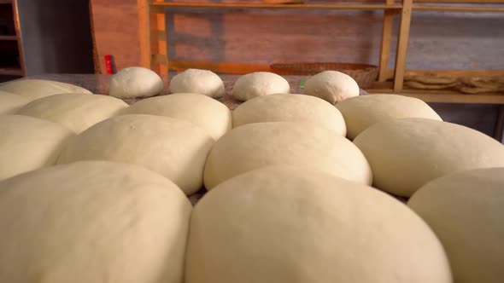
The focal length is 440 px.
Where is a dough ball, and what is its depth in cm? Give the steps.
Location: (284, 151)
Edges: (210, 151), (362, 154)
Size in pixels = sqrt((362 - 210)^2 + (154 - 151)^2) = 152 px
Real size: about 22.0 cm
Distance = focal length * real size / size in pixels = 440 * 22.0 / 152 = 63.7 cm
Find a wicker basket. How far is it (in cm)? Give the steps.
Location: (315, 68)
Edges: (270, 66), (377, 74)
Size in pixels = sqrt((377 - 270)^2 + (74 - 66)^2) = 107 px
Real size: about 38.7 cm
Distance = focal length * real size / size in pixels = 440 * 38.7 / 107 = 159.1 cm
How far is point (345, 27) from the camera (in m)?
1.806
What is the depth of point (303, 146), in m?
0.635
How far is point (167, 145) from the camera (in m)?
0.654
